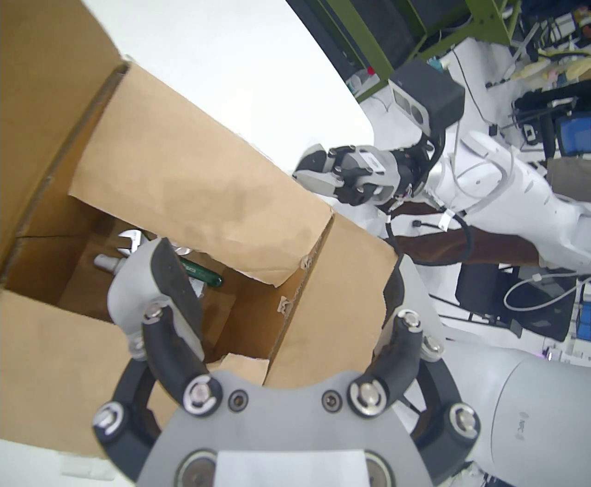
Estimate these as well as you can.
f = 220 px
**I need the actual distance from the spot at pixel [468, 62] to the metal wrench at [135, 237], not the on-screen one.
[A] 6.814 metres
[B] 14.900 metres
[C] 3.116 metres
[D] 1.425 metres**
[C]

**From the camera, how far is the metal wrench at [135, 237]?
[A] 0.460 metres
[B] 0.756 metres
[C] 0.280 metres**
[C]

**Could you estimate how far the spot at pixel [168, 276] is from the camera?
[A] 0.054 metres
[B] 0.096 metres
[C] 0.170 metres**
[B]

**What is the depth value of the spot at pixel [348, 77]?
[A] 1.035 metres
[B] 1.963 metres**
[A]

